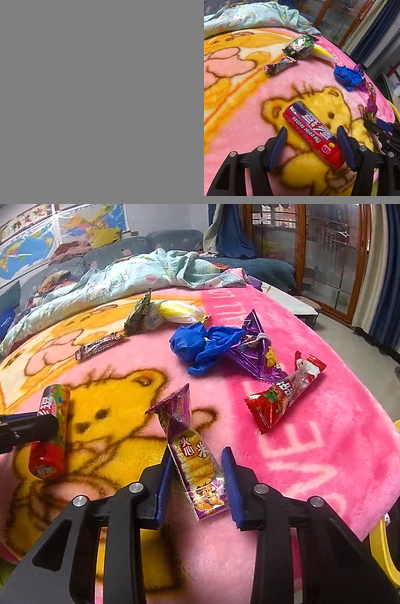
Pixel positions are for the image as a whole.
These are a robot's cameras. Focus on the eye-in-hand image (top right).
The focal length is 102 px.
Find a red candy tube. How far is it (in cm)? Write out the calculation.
Pixel: (312, 131)
Edge pixels: (307, 143), (325, 126)
Span in pixels = √((325 − 307)² + (143 − 126)²) = 25 px
Actual span ≈ 2.8 cm
Distance from the camera = focal length × actual span ÷ span in pixels = 102 × 2.8 ÷ 25 = 11.4 cm
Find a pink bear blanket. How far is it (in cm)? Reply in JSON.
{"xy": [233, 105], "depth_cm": 10.9}
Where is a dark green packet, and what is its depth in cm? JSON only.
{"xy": [301, 45], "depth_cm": 20.4}
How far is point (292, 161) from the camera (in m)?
0.103
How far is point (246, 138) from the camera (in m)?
0.096
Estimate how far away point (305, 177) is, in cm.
9.6
